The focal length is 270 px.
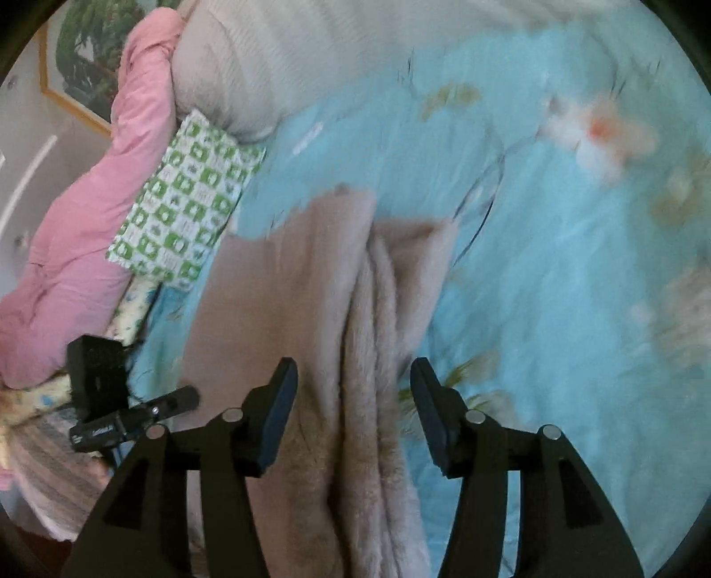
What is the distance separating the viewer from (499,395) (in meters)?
0.123

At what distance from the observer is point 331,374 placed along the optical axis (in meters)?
0.127

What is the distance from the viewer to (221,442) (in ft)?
0.217

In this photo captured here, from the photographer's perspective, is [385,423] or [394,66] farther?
[394,66]

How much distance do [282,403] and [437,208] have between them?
0.171 metres

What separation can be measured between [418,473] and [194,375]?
0.613 ft

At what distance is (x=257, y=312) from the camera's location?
0.653 ft

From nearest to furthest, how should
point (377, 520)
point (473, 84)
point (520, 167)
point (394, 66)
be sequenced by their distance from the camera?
point (377, 520)
point (520, 167)
point (473, 84)
point (394, 66)

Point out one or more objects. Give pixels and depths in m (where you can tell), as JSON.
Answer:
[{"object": "pink quilt", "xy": [89, 222]}, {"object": "ribbed grey headboard", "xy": [289, 58]}, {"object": "garment", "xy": [311, 311]}, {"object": "green-and-white checked pillow", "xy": [187, 200], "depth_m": 0.461}]

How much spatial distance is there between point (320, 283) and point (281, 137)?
458mm

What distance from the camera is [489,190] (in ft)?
0.569

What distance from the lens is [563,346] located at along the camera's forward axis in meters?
0.112

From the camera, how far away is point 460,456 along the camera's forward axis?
0.218ft

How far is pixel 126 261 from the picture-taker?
1.359 feet

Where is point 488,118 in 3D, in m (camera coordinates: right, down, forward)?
(0.126, -0.168, 0.195)

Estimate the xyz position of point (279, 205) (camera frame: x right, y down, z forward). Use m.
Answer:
(-0.109, -0.136, 0.380)

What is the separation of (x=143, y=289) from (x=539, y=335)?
715 millimetres

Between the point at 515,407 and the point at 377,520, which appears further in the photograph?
the point at 515,407
